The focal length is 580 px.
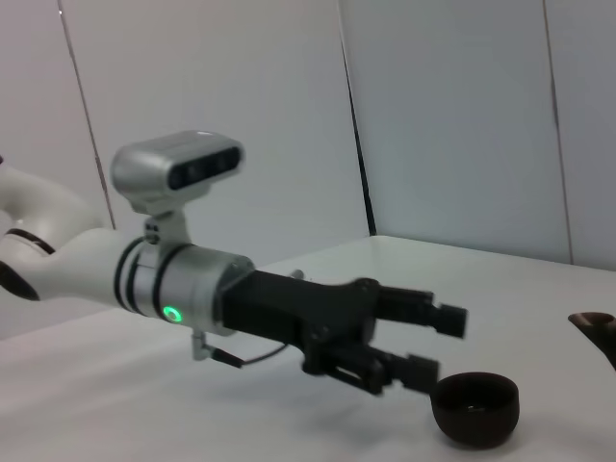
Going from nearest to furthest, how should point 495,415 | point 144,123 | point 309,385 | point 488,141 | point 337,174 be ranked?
point 495,415
point 309,385
point 488,141
point 144,123
point 337,174

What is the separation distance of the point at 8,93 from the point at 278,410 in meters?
0.568

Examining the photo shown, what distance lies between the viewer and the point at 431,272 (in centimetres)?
72.3

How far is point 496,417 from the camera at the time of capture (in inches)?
13.08

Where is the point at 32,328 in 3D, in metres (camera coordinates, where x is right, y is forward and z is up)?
(-0.370, 0.772, -0.127)

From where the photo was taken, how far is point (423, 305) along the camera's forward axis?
0.364 m

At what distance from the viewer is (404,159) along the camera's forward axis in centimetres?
87.8

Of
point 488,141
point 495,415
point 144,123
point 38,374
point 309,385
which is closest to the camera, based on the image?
point 495,415

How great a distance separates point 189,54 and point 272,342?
46.6cm

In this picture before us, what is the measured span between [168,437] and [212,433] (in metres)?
0.033

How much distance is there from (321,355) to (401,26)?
593 millimetres

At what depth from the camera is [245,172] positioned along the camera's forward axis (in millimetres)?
893

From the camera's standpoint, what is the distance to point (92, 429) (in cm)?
45.7

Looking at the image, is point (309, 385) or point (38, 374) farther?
point (38, 374)

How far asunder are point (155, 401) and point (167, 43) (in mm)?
528

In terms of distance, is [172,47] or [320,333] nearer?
[320,333]

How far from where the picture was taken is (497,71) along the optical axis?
0.677 meters

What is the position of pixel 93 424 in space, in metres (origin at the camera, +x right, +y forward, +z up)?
(-0.174, 0.464, -0.152)

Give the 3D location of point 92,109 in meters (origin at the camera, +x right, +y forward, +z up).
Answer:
(-0.298, 0.790, 0.166)

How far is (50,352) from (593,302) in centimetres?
57.5

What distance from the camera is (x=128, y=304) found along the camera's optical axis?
402mm

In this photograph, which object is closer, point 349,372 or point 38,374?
point 349,372

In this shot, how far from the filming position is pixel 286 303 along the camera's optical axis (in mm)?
357
